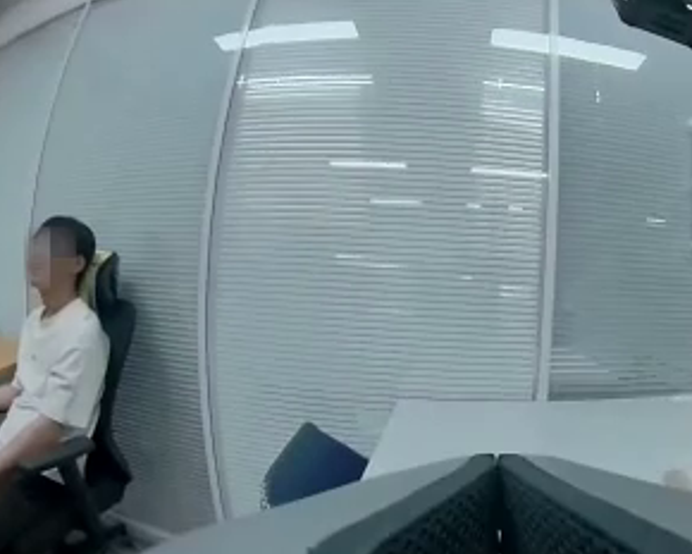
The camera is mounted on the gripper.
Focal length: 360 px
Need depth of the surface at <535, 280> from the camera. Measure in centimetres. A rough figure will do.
94
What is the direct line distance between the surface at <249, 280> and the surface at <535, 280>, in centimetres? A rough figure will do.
89
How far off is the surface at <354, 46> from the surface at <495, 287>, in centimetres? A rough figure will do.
92
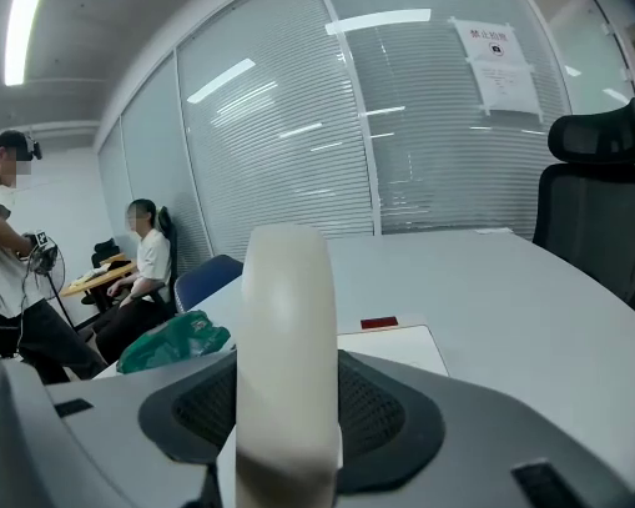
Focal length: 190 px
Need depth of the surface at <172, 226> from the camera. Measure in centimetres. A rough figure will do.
114
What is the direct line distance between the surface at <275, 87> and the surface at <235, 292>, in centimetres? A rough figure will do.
98
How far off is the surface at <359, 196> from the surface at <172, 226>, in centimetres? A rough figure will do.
129
